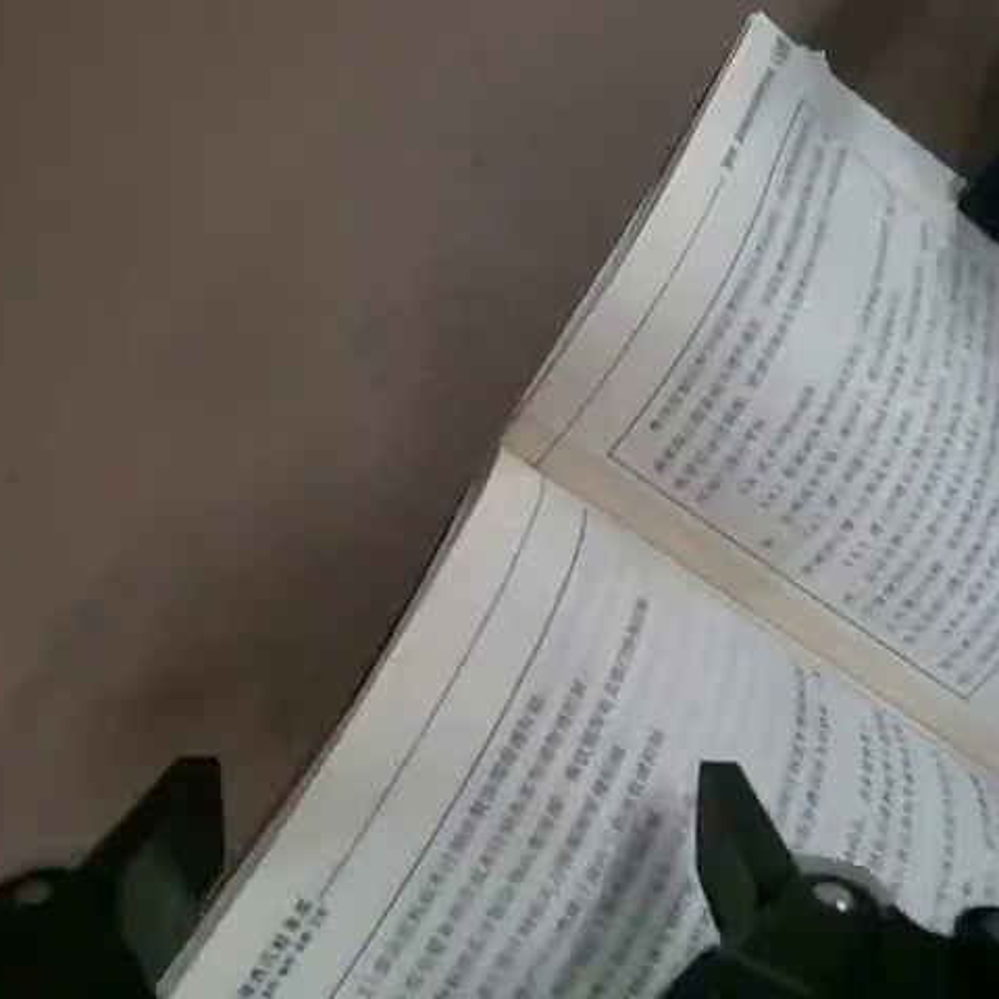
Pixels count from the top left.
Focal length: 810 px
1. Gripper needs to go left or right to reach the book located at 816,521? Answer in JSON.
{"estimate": "right"}
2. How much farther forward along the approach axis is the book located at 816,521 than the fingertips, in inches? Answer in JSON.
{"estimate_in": 2.0}
